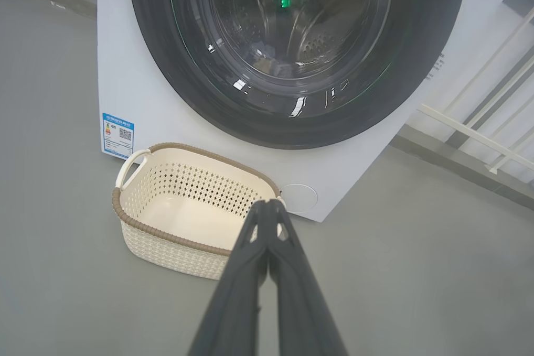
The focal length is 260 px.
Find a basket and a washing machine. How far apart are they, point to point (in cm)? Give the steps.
Basket: at (184, 199), depth ≈ 59.4 cm
Washing machine: at (276, 72), depth ≈ 48.3 cm
Difference in the image plane ≈ 33.1 cm
Depth difference = 59.4 − 48.3 = 11.1 cm
Straight-line distance = √(difference in the image plane² + depth difference²) = √(33.1² + 11.1²) = 34.9 cm
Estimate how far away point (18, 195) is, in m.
0.46
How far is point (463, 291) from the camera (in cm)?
73.5
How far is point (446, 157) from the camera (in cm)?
143.6
